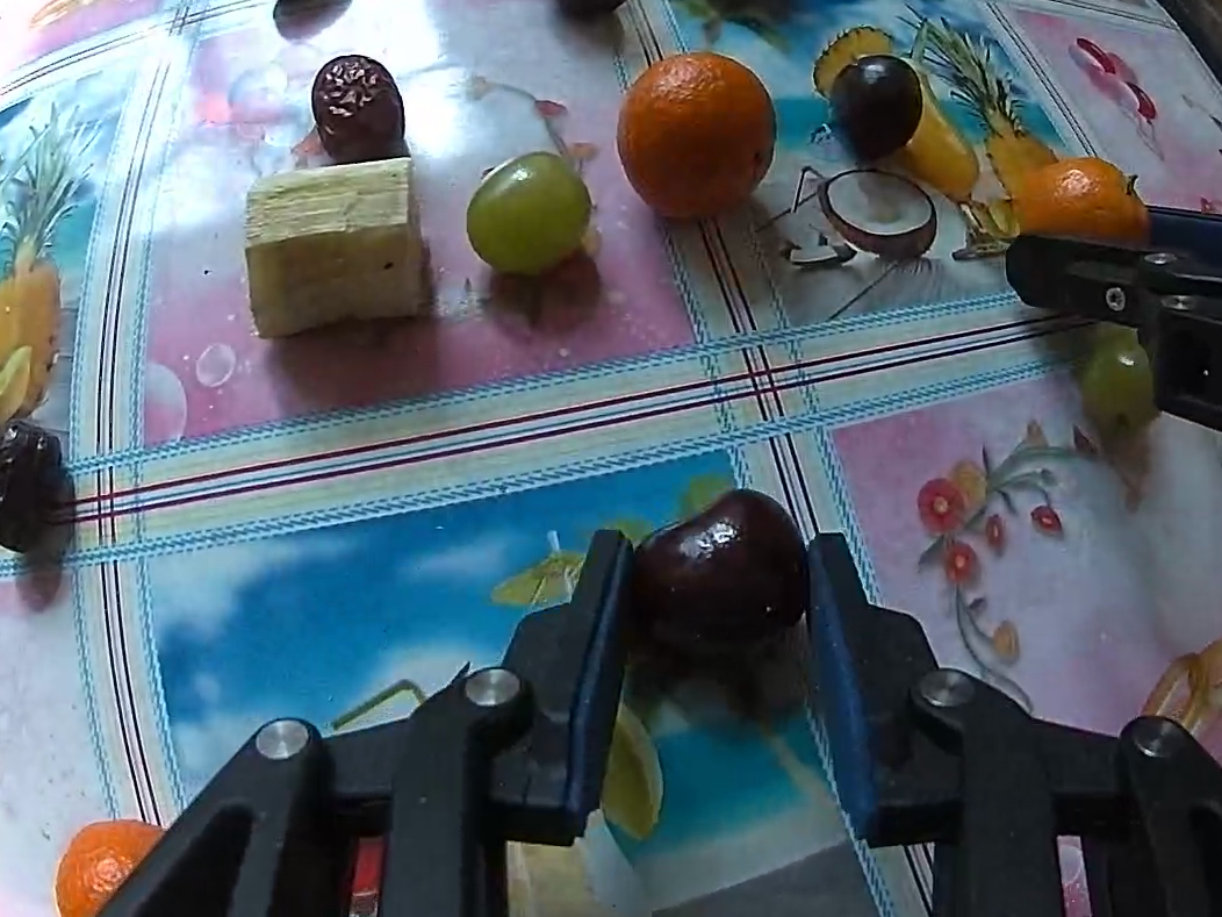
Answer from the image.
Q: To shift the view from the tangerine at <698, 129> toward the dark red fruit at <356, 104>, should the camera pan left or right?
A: Left
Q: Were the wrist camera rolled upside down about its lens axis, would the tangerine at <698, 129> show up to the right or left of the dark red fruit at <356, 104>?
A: Left
